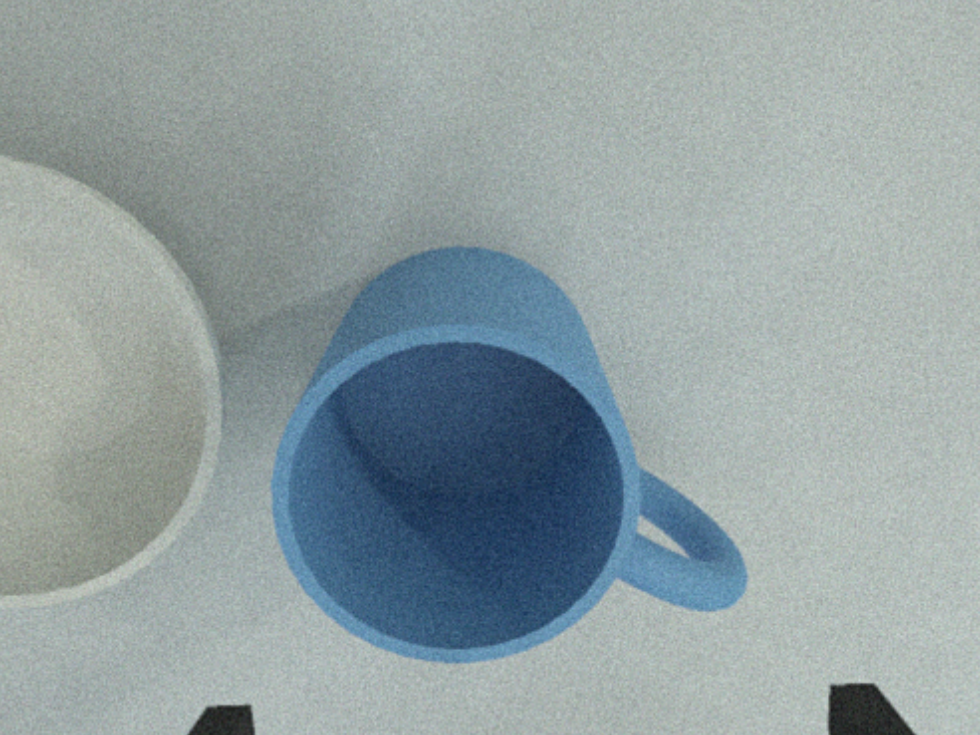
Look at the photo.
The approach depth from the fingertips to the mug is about 13 cm.
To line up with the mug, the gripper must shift left.
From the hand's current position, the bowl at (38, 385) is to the left.
